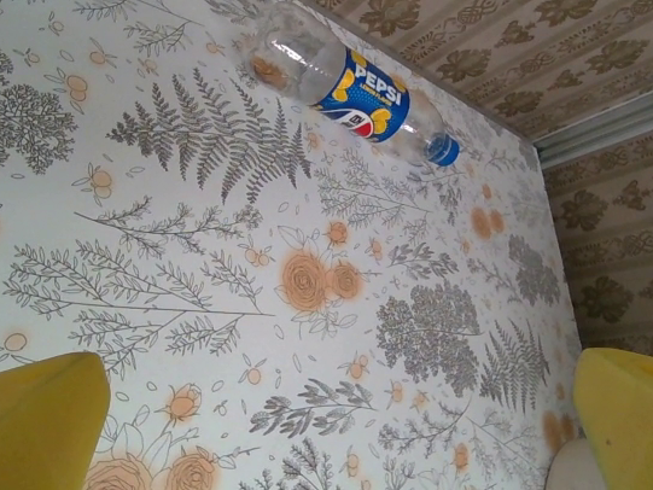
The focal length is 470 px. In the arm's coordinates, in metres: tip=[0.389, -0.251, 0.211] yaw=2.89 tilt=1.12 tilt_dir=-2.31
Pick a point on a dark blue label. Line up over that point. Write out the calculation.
Dark blue label: pixel (368, 103)
Spot straight below the gripper: (60, 411)
Gap right in the image ≈ 0.160 m
Gap up in the image ≈ 0.230 m
Image right, in the arm's axes = (cos(yaw), sin(yaw)) = (cos(2.89), sin(2.89)) = (-0.969, 0.249)
Image up, in the arm's axes = (-sin(yaw), cos(yaw)) = (-0.249, -0.969)
Move = gap right × image right + gap up × image up = 0.160 × (-0.969, 0.249) + 0.230 × (-0.249, -0.969) = (-0.212, -0.183) m
Goal = tip + move = (0.389, -0.251) + (-0.212, -0.183) = (0.177, -0.434) m
Distance to move = √((-0.212)² + (-0.183)²) = 0.280 m
Lined up before the move (within 0.02 m)? 0.280 ≥ 0.02, so no
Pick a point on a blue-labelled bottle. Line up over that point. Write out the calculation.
Blue-labelled bottle: pixel (298, 56)
Spot straight below the gripper: (60, 411)
Gap right in the image ≈ 0.090 m
Gap up in the image ≈ 0.237 m
Image right, in the arm's axes = (cos(yaw), sin(yaw)) = (cos(2.89), sin(2.89)) = (-0.969, 0.249)
Image up, in the arm's axes = (-sin(yaw), cos(yaw)) = (-0.249, -0.969)
Move = gap right × image right + gap up × image up = 0.090 × (-0.969, 0.249) + 0.237 × (-0.249, -0.969) = (-0.146, -0.207) m
Goal = tip + move = (0.389, -0.251) + (-0.146, -0.207) = (0.243, -0.458) m
Distance to move = √((-0.146)² + (-0.207)²) = 0.253 m
Lined up before the move (within 0.02 m)? 0.253 ≥ 0.02, so no
